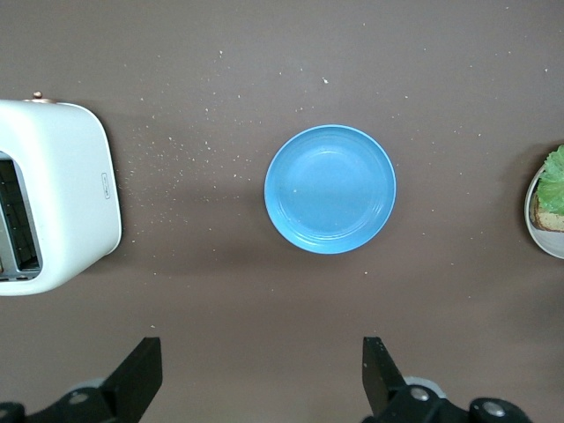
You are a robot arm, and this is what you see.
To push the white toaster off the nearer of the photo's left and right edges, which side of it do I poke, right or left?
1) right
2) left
1

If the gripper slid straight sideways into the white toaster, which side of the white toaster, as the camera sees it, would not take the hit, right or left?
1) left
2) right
1

